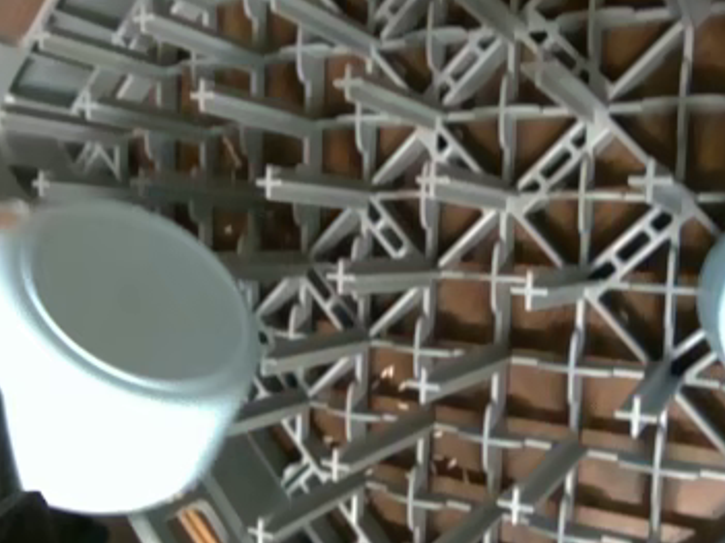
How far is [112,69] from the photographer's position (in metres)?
0.41

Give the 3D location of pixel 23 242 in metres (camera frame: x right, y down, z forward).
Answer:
(-0.109, -0.009, 0.223)

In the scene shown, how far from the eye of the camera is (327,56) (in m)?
0.36

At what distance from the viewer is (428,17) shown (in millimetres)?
329

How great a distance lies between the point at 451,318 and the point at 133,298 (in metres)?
0.16

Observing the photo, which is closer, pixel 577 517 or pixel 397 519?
pixel 577 517

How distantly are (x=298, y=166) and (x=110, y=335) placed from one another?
0.568 ft

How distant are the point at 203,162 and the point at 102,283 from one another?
18.7cm

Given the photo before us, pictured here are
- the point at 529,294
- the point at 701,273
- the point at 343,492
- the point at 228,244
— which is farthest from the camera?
the point at 228,244

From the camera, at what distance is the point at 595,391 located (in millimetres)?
291

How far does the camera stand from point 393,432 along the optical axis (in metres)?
0.31

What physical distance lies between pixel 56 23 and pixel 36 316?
0.835 ft

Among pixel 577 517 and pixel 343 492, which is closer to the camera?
pixel 577 517

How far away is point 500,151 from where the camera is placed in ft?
1.02

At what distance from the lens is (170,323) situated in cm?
23.2

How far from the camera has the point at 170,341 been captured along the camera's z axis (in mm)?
227

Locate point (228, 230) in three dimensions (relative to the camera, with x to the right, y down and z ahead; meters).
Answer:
(-0.078, -0.024, 0.400)

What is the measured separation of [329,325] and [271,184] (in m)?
0.11

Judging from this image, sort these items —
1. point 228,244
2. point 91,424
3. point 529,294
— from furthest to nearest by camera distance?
point 228,244, point 529,294, point 91,424

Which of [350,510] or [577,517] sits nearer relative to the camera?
[577,517]

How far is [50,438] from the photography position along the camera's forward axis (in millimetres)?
209

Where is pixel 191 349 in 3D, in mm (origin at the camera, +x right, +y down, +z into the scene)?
(-57, 27, 229)

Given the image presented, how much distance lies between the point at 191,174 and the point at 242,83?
0.194ft
